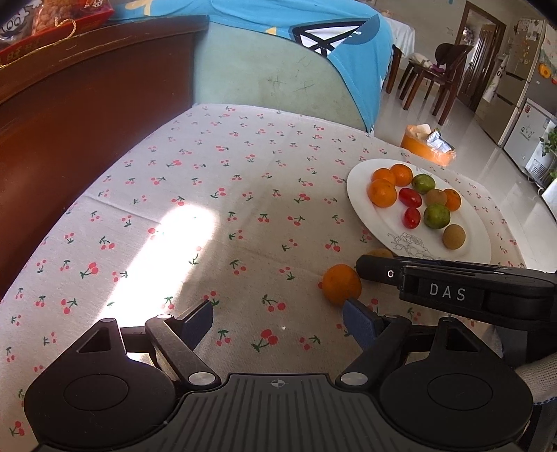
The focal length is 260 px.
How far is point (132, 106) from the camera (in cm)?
26.6
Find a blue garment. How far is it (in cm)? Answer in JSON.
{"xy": [347, 32], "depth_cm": 28.1}
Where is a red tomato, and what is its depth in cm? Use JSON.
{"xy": [410, 220], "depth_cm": 25.2}
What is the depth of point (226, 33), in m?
0.321
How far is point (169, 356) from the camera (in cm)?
6.8
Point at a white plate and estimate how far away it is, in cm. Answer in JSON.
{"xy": [420, 242], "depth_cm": 24.9}
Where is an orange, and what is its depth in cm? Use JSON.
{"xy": [341, 283], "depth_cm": 18.3}
